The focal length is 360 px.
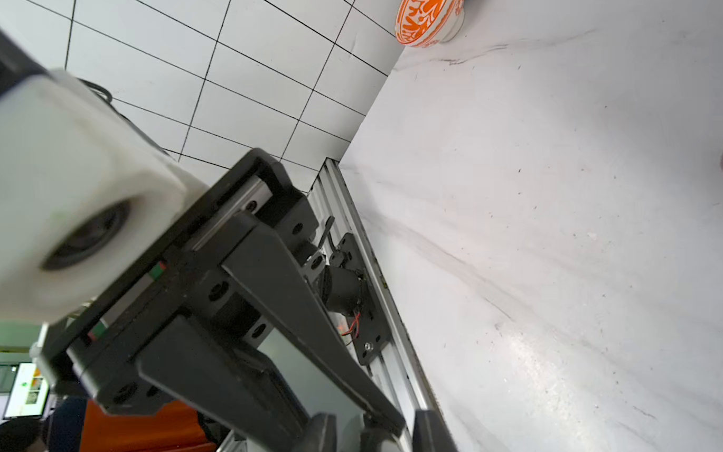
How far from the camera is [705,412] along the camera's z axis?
21.5 centimetres

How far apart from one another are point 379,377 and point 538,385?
222 millimetres

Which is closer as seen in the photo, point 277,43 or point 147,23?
point 147,23

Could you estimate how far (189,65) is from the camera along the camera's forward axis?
1.871 ft

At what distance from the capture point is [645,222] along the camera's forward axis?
0.263 metres

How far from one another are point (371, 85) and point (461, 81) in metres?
0.249

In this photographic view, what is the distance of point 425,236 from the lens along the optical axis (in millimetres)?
459

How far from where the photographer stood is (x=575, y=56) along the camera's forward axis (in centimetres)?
34.1

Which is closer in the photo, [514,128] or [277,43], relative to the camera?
[514,128]

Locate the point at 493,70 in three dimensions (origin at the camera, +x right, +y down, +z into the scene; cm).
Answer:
(16.0, -17.6, 42.7)

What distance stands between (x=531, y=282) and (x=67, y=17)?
2.155 ft

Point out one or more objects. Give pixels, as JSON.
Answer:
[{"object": "orange patterned bowl", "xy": [431, 0]}]

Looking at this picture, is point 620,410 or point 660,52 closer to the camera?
point 620,410

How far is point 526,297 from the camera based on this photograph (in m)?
0.329

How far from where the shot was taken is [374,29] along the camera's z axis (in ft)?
2.043

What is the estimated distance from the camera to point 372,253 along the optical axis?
0.551 m

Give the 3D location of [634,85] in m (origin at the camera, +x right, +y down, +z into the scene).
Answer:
(0.230, -0.110, 0.291)

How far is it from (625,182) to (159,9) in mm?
609
